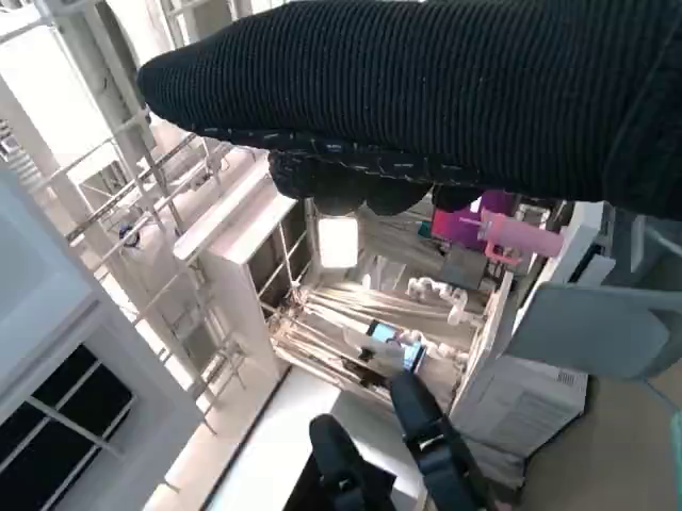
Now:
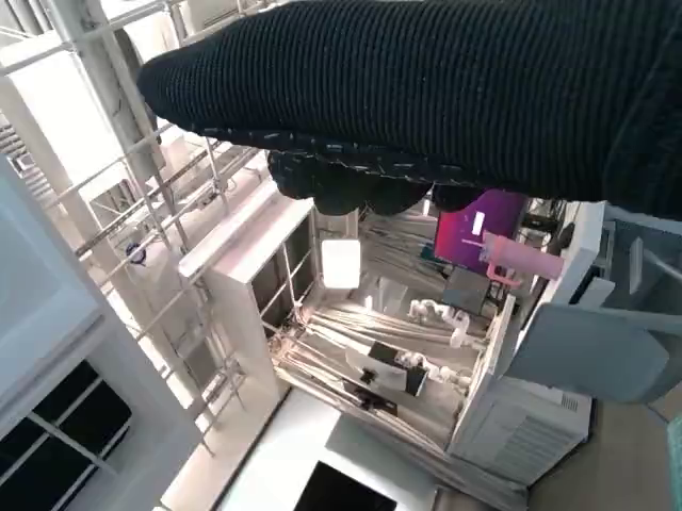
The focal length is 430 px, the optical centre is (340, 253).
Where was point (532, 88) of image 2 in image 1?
on the gripper
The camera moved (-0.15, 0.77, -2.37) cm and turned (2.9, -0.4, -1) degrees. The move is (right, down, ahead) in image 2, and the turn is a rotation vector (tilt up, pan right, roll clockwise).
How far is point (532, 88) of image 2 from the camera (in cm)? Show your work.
Same point in image 1: it moves with the camera, so can't triangulate
Depth ≈ 6.1 cm
